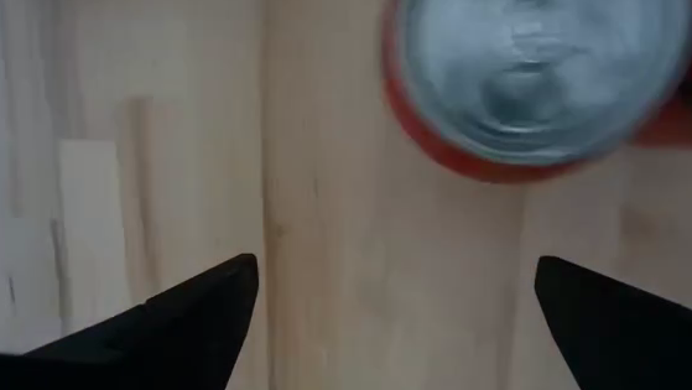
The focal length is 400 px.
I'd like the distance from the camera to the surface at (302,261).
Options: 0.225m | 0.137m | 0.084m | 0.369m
0.225m

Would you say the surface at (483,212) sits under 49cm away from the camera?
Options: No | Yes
Yes

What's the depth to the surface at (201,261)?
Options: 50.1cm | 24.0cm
24.0cm

